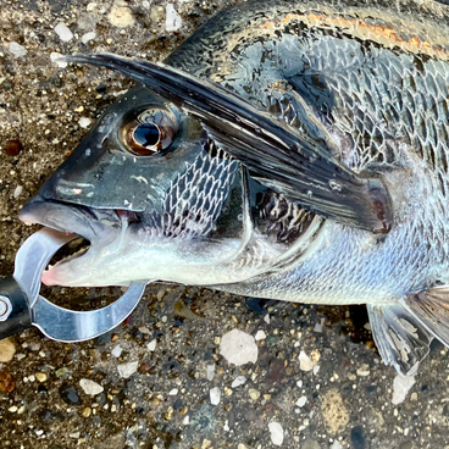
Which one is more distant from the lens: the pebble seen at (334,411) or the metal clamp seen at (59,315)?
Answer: The pebble.
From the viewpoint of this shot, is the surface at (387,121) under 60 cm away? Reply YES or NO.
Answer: YES.
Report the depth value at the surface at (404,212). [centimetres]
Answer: 29.2 cm.
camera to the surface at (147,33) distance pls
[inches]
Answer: 12.9 in.
